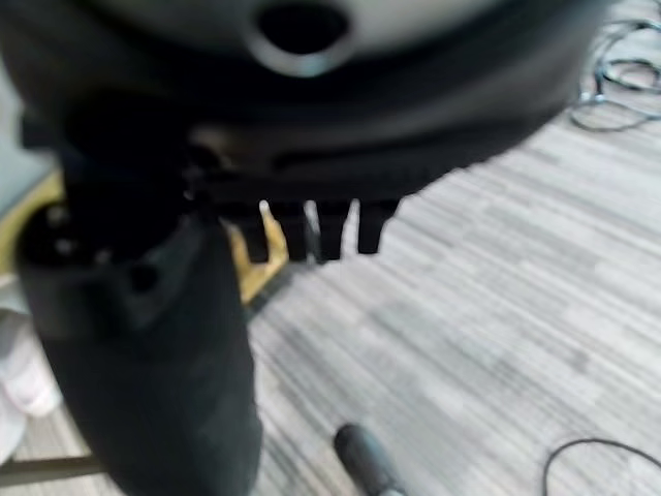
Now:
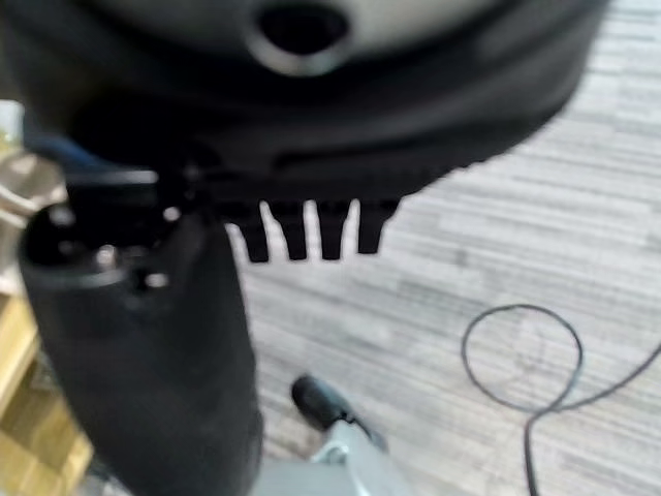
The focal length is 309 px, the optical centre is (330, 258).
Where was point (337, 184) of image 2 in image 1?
on the gripper
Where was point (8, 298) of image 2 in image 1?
hidden
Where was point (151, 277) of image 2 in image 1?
moved
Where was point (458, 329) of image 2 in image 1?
[551, 439]
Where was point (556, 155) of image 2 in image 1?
out of view
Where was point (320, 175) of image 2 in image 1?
on the gripper
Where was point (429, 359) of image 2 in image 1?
[506, 457]
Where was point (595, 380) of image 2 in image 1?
out of view
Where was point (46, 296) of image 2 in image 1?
on the gripper
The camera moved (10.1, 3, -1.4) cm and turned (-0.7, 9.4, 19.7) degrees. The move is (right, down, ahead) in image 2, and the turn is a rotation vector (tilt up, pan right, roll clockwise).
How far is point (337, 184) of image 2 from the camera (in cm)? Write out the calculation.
Match in image 1: it moves with the camera, so can't triangulate
Depth ≈ 6.5 cm
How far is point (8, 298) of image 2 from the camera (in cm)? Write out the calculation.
Match in image 1: hidden, so can't triangulate
Depth ≈ 42.6 cm
